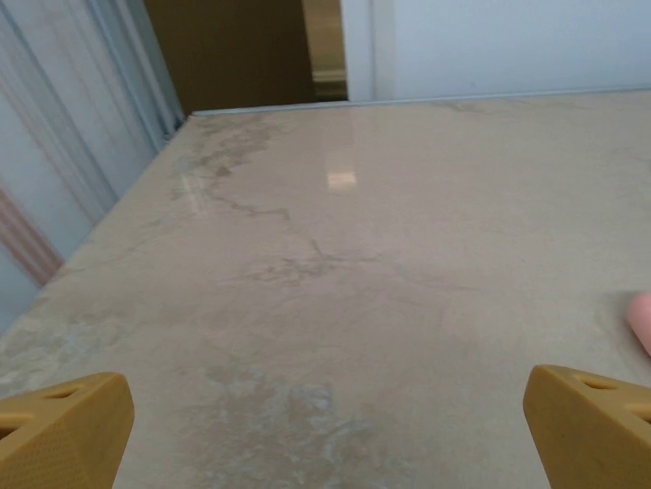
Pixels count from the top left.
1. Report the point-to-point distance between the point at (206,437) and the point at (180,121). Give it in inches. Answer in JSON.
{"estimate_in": 17.6}
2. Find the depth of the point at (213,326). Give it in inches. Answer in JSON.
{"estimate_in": 9.7}
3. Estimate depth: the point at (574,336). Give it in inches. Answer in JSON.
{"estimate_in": 8.2}
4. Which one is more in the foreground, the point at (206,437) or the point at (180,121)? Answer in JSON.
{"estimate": "point at (206,437)"}
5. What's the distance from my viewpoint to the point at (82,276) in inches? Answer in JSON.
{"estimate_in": 11.7}
